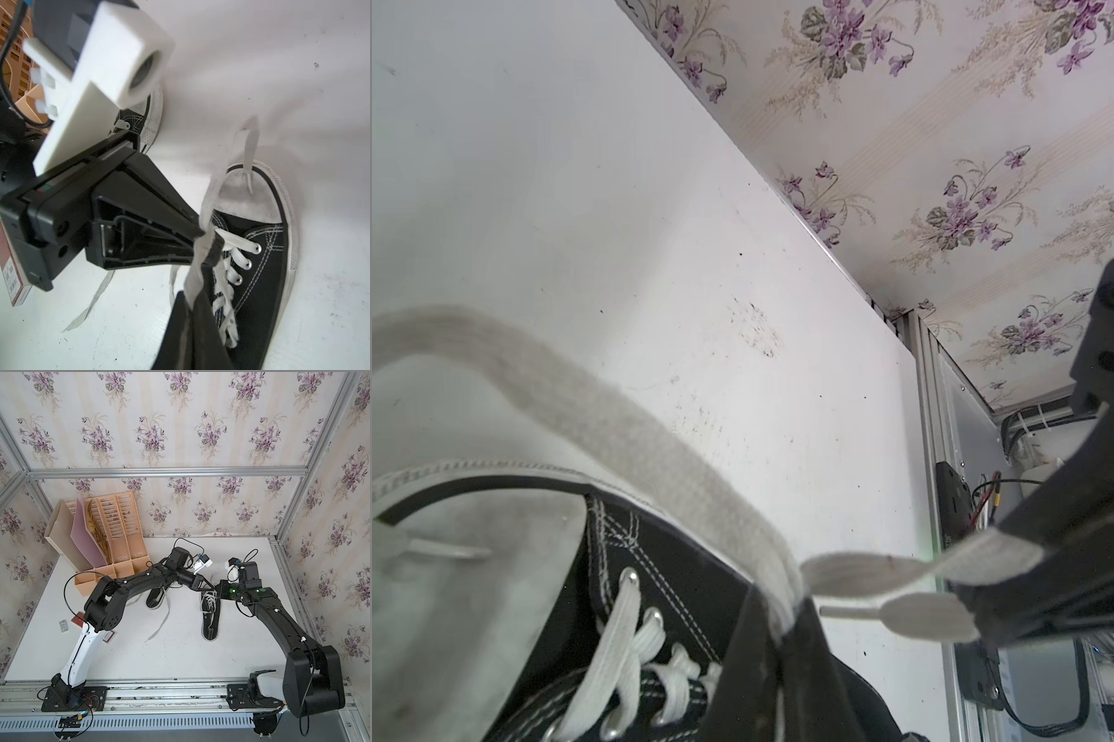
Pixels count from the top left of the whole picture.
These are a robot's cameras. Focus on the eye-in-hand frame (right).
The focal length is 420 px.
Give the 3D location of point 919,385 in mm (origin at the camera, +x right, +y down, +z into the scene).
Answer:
(218, 16, 493)

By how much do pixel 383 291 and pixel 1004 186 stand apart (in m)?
0.54

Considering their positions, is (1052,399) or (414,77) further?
(1052,399)

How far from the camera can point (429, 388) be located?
6.00 inches

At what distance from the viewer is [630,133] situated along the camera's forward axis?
274 mm

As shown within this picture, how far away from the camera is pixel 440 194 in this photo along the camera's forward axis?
17.8cm

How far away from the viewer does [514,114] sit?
0.22 metres

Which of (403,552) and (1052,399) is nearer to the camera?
(403,552)

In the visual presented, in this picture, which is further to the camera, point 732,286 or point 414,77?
point 732,286

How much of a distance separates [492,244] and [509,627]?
0.14 meters

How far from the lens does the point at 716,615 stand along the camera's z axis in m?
0.16

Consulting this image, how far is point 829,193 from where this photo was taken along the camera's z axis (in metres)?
0.49

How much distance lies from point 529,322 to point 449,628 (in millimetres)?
111

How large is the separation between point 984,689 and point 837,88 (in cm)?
53.4

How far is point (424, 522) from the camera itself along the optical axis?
0.361 feet

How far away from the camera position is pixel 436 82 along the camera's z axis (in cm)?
19.4

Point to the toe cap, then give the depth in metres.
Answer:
(421,578), 0.106 metres

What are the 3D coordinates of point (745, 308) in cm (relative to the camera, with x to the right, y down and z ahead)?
(0.3, -4.2, 29.6)
